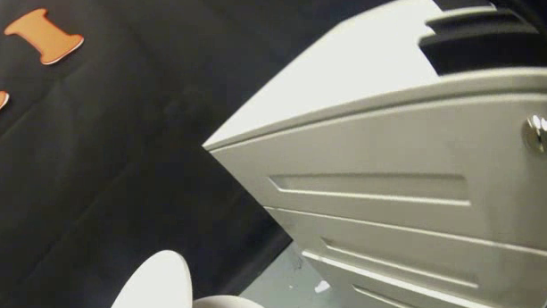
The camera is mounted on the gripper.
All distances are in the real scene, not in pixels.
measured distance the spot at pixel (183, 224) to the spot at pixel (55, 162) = 0.553m
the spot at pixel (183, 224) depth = 1.024m
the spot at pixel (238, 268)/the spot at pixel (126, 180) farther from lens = the spot at pixel (238, 268)
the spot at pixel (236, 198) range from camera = 1.154m
